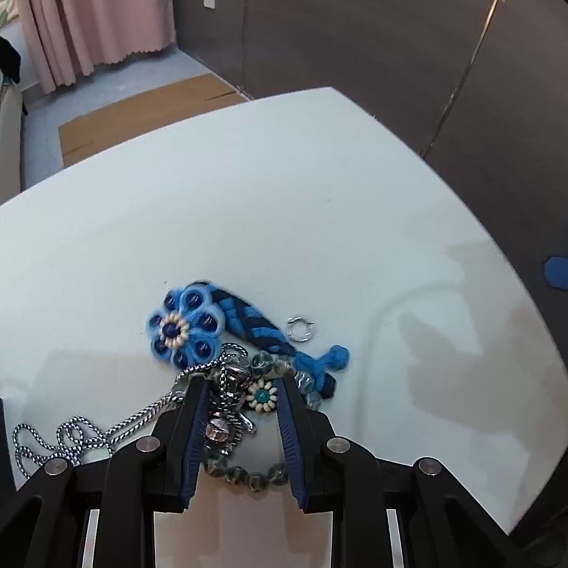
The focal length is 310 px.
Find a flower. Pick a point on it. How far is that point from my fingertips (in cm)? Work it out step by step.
Where the fingertips would meet: at (240, 386), depth ≈ 13.1 cm
Flower: at (262, 397), depth ≈ 12.7 cm
Ahead = object depth - fingertip depth = 12.7 - 13.1 = -0.4 cm
Right of the fingertips ≈ 0.9 cm
Down from the fingertips ≈ 0.4 cm
Distance = √(ahead² + right² + down²) = √((-0.4)² + 0.9² + 0.4²) = 1.1 cm
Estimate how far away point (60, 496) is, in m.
0.05
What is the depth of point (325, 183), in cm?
18.1
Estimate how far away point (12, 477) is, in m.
0.11
